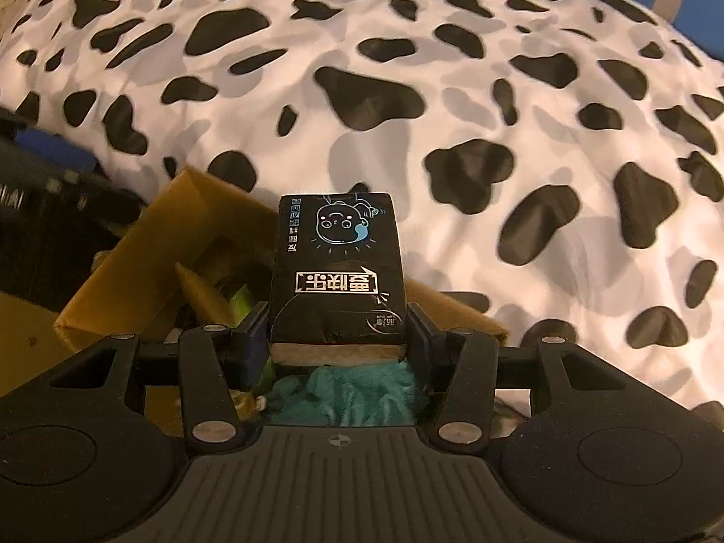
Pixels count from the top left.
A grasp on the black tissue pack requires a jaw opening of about 43 mm.
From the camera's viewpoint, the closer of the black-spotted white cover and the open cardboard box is the open cardboard box.
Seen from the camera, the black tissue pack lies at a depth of 139 mm.
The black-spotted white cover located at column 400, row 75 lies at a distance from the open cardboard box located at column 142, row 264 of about 283 mm.
